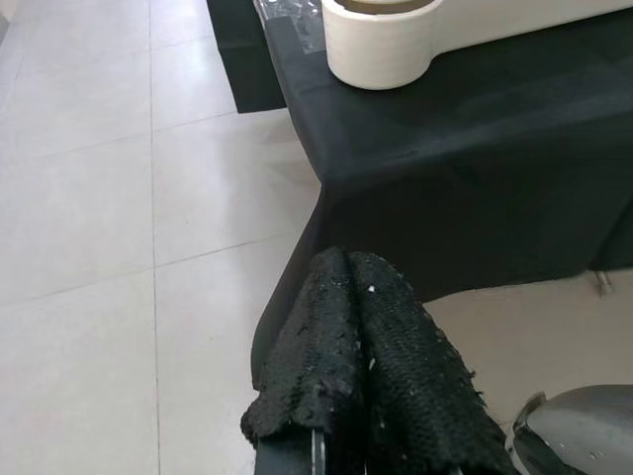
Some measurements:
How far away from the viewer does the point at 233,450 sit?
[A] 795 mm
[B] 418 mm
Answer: [A] 795 mm
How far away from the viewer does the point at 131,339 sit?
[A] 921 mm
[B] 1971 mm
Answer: [A] 921 mm
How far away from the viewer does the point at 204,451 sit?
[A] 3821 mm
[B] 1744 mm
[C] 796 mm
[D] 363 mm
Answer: [C] 796 mm
